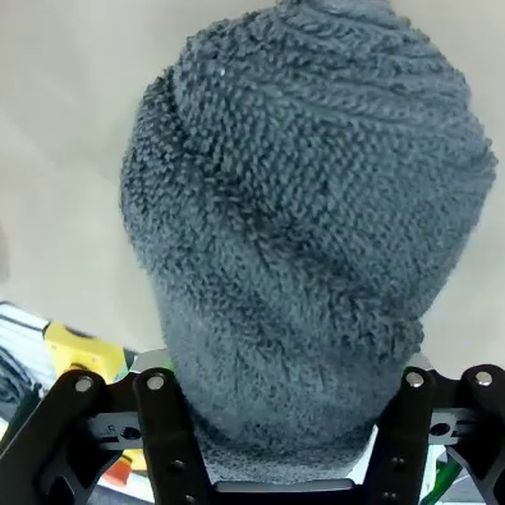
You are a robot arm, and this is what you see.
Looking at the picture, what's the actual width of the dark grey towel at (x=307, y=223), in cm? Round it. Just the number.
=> 7
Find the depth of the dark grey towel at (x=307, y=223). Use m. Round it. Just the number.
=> 0.08
